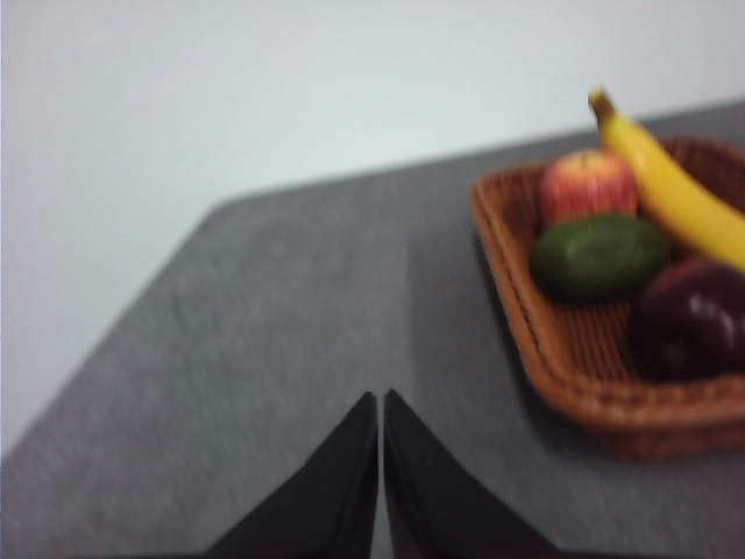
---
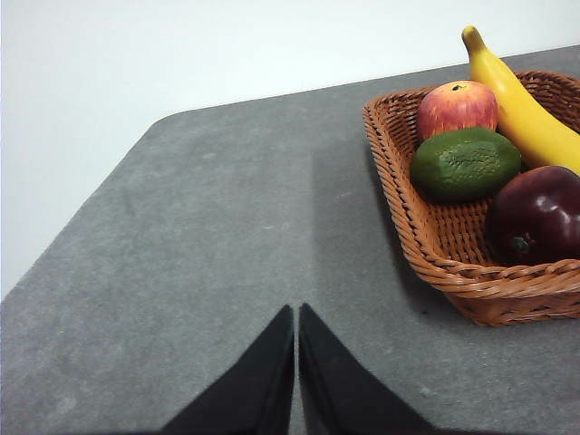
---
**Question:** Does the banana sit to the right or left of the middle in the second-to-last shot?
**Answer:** right

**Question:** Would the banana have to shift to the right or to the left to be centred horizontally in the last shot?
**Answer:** left

